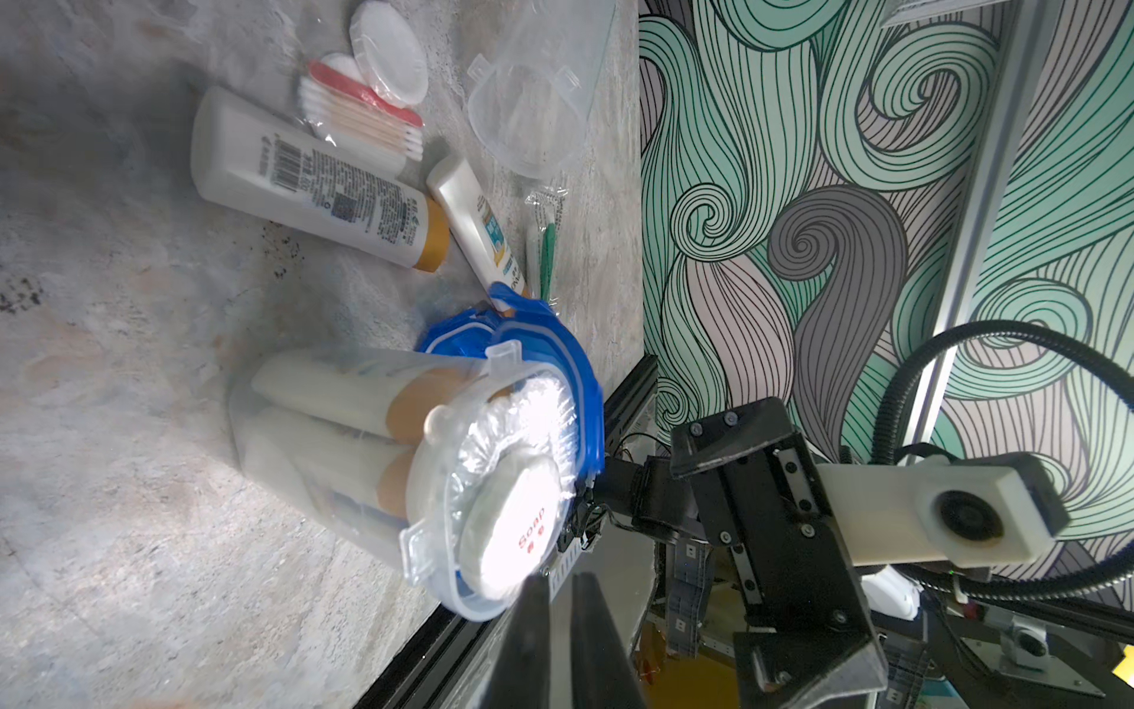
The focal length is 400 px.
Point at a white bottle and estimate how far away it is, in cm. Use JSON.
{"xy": [261, 168], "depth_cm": 15.8}
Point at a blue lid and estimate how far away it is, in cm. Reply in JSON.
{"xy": [470, 331], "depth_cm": 28.6}
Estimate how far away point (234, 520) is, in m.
0.184
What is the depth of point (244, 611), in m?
0.191
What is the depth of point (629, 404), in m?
0.632
